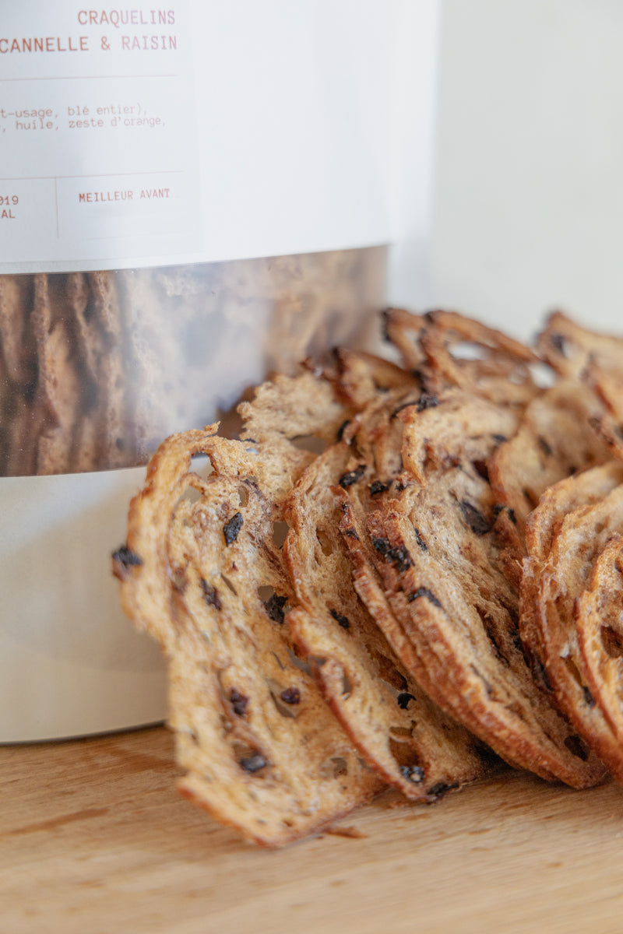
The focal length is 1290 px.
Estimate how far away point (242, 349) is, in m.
0.27
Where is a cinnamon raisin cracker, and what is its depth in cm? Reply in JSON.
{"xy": [234, 639], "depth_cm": 23.5}
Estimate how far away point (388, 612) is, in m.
0.23
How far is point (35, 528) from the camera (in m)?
0.25
